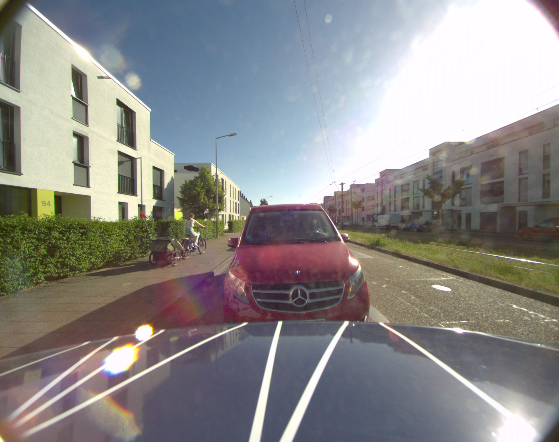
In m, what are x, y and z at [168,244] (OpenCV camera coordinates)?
(-3.48, 0.67, 6.10)

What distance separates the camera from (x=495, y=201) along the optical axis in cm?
2301

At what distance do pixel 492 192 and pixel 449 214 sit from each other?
15.9 feet

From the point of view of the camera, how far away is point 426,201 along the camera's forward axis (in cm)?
3345

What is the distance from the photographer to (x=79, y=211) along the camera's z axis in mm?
9185

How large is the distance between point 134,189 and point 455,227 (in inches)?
1556

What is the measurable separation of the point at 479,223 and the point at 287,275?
33593 millimetres

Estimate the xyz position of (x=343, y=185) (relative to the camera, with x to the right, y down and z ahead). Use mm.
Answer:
(9544, -5689, 29845)

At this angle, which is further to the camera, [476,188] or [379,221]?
[379,221]

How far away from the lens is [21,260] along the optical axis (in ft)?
12.9

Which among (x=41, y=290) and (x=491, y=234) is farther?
(x=491, y=234)

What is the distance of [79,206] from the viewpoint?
30.0ft

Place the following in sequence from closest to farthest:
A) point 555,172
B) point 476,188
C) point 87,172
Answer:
point 87,172 < point 555,172 < point 476,188

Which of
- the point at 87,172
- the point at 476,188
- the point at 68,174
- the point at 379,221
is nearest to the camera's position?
the point at 68,174

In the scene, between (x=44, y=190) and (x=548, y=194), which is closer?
(x=44, y=190)

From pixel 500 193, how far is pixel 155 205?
3518cm

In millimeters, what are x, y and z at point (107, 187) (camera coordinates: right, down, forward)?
(-8979, -1845, 10210)

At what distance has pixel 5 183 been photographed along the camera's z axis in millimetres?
6371

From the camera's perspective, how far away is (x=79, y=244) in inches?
200

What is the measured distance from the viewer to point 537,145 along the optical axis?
63.0ft

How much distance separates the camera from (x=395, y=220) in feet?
101

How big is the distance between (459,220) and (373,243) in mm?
28590

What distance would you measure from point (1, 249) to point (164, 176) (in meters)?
12.8
